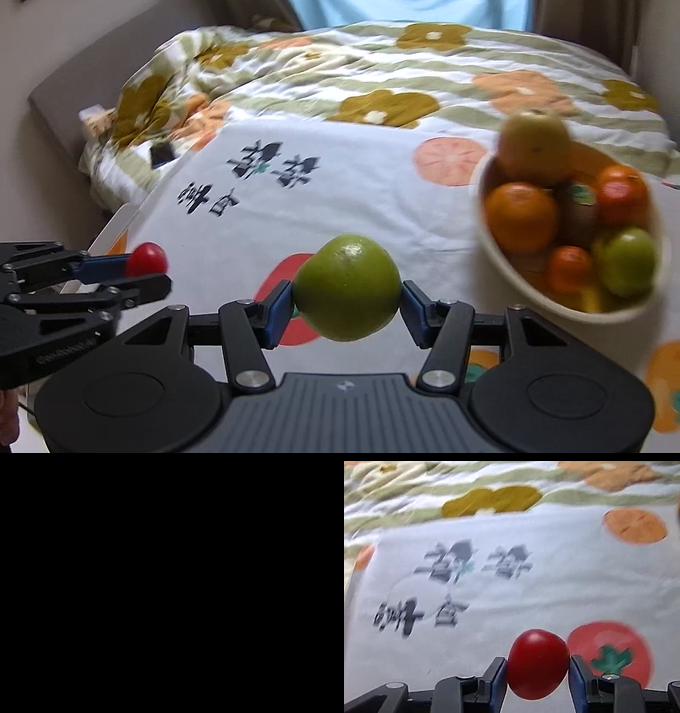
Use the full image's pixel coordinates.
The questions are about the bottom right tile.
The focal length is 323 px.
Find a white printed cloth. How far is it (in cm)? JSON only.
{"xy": [544, 586], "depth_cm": 32.7}
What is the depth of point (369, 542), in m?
0.716
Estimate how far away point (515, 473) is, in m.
0.858
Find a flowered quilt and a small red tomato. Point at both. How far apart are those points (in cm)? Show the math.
Flowered quilt: at (501, 474), depth ≈ 86.5 cm
Small red tomato: at (538, 670), depth ≈ 13.8 cm
Gap across the image ≈ 38.1 cm
Depth gap = 86.5 − 13.8 = 72.7 cm
Distance = √(gap across the image² + depth gap²) = √(38.1² + 72.7²) = 82.1 cm
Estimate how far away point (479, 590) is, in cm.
32.6
